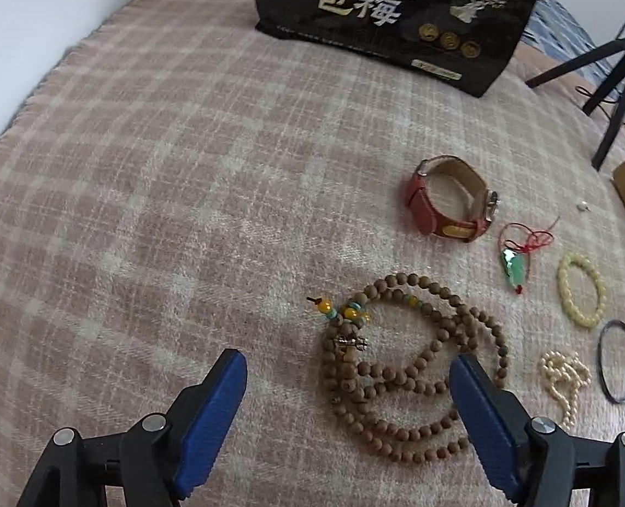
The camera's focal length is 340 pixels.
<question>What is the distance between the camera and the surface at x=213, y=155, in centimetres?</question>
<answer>20 cm</answer>
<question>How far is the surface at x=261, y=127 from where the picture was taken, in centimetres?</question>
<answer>21 cm</answer>
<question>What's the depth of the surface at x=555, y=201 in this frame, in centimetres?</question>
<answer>23 cm</answer>
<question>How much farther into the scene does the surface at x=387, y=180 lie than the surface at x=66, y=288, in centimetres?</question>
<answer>6 cm</answer>
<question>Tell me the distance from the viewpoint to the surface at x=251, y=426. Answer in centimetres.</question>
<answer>14 cm</answer>
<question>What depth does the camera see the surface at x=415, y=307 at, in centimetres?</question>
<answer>17 cm</answer>
